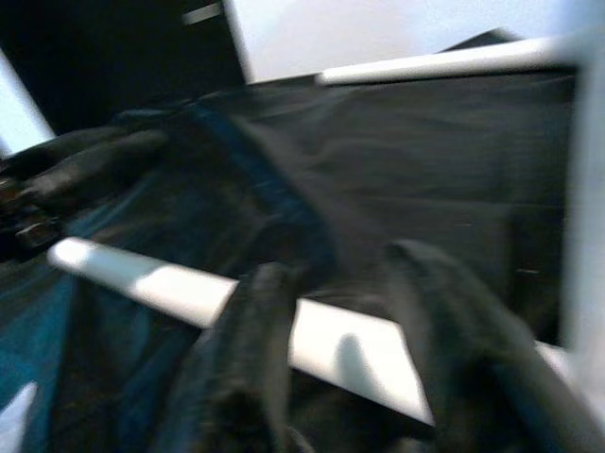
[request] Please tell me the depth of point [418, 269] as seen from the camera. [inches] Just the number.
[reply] 3.1
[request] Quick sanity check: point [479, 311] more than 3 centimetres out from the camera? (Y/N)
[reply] Y.
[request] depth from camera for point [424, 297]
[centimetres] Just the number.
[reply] 7.2
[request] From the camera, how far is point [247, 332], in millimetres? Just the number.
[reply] 68
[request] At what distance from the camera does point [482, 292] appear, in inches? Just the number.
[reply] 2.8
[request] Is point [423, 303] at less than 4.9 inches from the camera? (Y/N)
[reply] Y.
